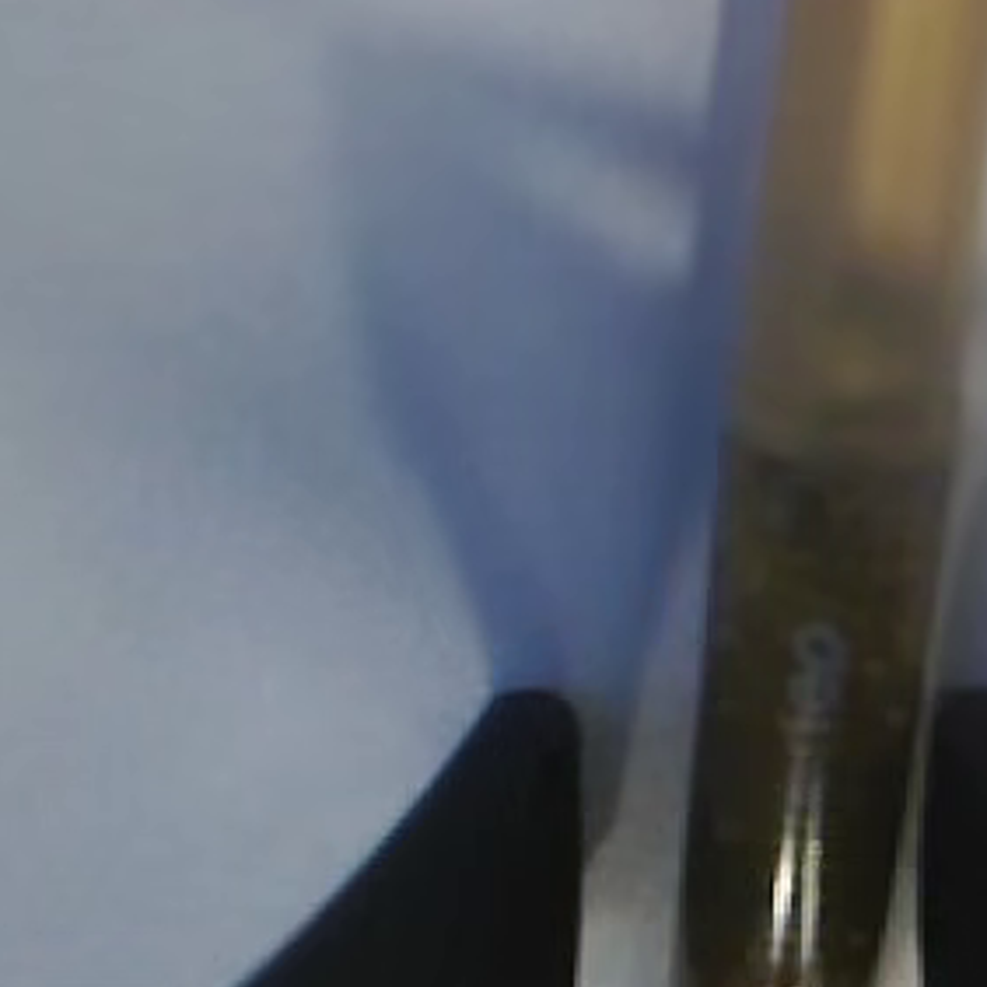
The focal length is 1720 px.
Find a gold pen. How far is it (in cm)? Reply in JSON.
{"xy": [845, 400], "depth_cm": 9.6}
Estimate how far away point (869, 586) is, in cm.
10.0
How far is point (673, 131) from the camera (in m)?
0.102
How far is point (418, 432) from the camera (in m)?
0.109
